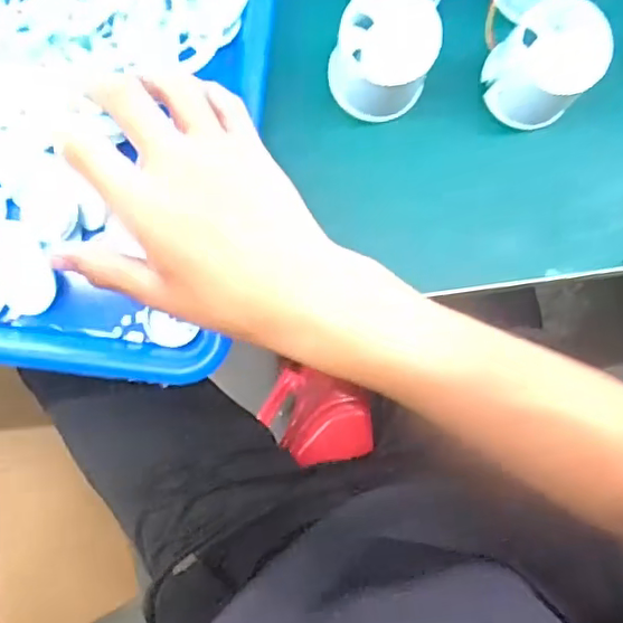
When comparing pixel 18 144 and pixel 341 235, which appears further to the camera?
pixel 341 235

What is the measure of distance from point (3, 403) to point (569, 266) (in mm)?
573

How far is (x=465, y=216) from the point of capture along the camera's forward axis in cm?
42.1

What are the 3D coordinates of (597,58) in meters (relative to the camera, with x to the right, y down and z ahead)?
(0.152, -0.134, 0.352)

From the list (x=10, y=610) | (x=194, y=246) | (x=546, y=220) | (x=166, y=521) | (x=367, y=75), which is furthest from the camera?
(x=10, y=610)

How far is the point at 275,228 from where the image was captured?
0.303 meters

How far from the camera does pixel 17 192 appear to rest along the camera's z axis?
0.369 m

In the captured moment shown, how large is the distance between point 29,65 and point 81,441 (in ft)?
1.091

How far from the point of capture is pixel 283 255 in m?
0.301

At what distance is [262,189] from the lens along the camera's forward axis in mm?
310

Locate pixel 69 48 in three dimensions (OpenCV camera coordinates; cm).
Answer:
(-12.9, -13.9, 36.5)

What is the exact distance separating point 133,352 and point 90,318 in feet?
0.106

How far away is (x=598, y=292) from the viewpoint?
1180 mm

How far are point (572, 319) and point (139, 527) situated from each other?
33.38 inches

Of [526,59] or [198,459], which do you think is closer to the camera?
[526,59]

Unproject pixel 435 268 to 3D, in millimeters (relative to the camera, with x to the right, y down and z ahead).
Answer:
(81, -27, 423)

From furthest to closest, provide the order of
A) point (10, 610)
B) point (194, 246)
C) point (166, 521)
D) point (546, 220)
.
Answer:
point (10, 610), point (166, 521), point (546, 220), point (194, 246)

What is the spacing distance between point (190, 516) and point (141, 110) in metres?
0.364

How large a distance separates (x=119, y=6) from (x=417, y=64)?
164 millimetres

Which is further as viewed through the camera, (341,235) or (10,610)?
(10,610)

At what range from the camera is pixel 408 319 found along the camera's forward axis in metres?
0.316

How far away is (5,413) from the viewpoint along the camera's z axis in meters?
0.688

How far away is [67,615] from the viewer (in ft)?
2.202
